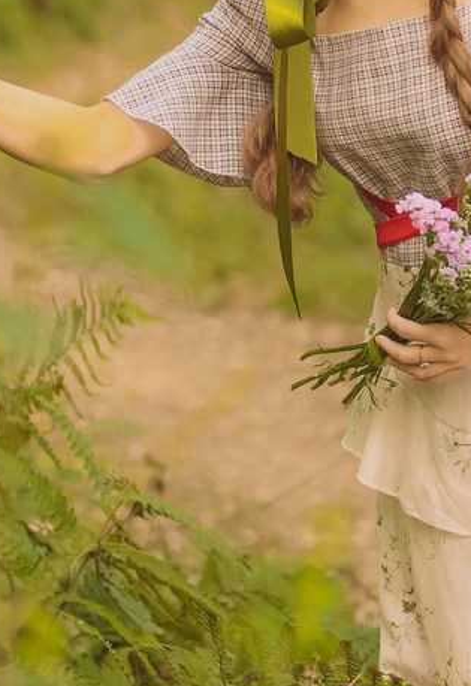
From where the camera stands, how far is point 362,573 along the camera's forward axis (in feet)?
17.3

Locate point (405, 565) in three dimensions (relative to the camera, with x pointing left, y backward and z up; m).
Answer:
(-0.30, -3.00, -0.38)

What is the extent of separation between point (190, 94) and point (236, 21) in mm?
170

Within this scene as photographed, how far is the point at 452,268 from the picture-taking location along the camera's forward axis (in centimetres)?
243

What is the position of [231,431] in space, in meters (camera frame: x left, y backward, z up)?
(0.02, -6.76, -0.35)

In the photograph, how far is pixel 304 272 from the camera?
29.2 ft

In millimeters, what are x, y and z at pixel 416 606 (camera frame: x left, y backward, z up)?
(-310, -2969, -449)

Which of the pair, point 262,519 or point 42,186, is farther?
point 262,519

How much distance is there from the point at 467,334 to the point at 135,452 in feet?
10.9

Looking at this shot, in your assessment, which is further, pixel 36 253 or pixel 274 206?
pixel 274 206

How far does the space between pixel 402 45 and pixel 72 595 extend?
1100 millimetres

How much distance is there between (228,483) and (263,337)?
1938 mm

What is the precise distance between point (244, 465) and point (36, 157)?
3.80 m

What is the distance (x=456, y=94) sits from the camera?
2.69 metres

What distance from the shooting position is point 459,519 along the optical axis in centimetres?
279

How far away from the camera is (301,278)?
8.80m

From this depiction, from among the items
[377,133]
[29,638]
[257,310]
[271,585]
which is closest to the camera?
[29,638]

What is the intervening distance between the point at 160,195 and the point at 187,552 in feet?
14.9

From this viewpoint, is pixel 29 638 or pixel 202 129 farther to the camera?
pixel 202 129

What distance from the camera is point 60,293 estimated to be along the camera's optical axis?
7.18 meters

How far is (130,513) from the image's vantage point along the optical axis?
313 cm

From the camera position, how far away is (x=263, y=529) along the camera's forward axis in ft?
16.7

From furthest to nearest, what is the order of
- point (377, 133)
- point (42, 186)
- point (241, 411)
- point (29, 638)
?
point (241, 411)
point (377, 133)
point (29, 638)
point (42, 186)
